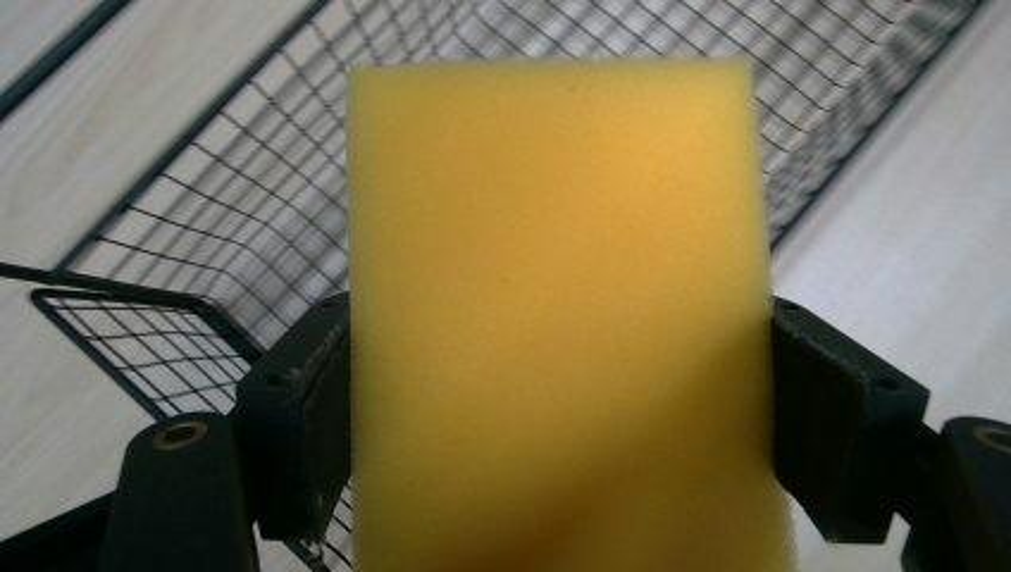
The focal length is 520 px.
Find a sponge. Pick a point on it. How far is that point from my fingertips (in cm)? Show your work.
Where the fingertips would meet: at (549, 320), depth ≈ 11.4 cm
Sponge: at (554, 311), depth ≈ 7.9 cm
Ahead = object depth - fingertip depth = 7.9 - 11.4 = -3.5 cm
Right of the fingertips ≈ -0.2 cm
Down from the fingertips ≈ -0.4 cm
Distance = sqrt(ahead^2 + right^2 + down^2) = sqrt((-3.5)^2 + (-0.2)^2 + (-0.4)^2) = 3.5 cm
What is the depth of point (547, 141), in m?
0.080
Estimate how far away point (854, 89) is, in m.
0.227
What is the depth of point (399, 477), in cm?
7.8
